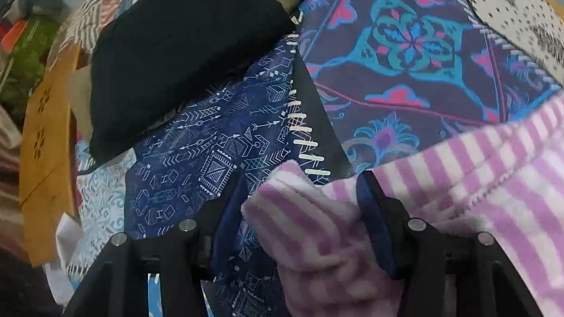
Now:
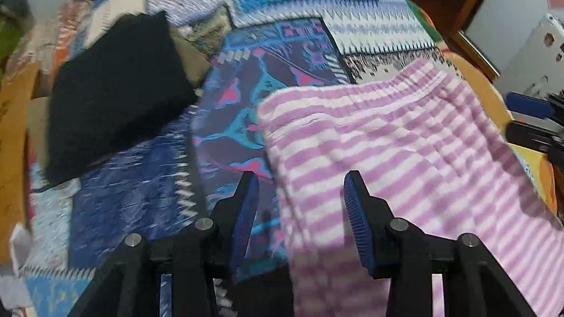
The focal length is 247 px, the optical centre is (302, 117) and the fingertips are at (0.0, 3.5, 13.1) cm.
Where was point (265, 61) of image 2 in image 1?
out of view
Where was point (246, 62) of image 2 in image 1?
out of view
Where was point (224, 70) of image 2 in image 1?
out of view
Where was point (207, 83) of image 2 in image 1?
[307, 4]
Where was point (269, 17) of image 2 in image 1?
out of view
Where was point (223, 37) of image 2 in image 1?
out of view
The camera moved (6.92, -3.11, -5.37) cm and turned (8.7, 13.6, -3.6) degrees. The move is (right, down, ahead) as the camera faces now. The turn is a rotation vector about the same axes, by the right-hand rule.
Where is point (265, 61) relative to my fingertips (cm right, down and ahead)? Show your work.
Match in image 1: out of view, so can't triangulate
Depth by eye ~ 28.4 cm
Right of the camera ~ -4.3 cm
Down from the camera ~ -6.6 cm
Offset = (right, down, depth) - fingertips = (-4.3, -6.6, 28.4) - (0.0, 3.5, 13.1) = (-4.3, -10.1, 15.3) cm
If I closed now, would that point be between the fingertips? no
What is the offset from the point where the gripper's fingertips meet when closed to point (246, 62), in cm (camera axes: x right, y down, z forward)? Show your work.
Match in image 1: out of view, so can't triangulate
Depth by eye ~ 27.9 cm
Right of the camera ~ -6.5 cm
Down from the camera ~ -6.5 cm
Offset = (right, down, depth) - fingertips = (-6.5, -6.5, 27.9) - (0.0, 3.5, 13.1) = (-6.5, -10.0, 14.8) cm
If I closed now, would that point be between the fingertips? no
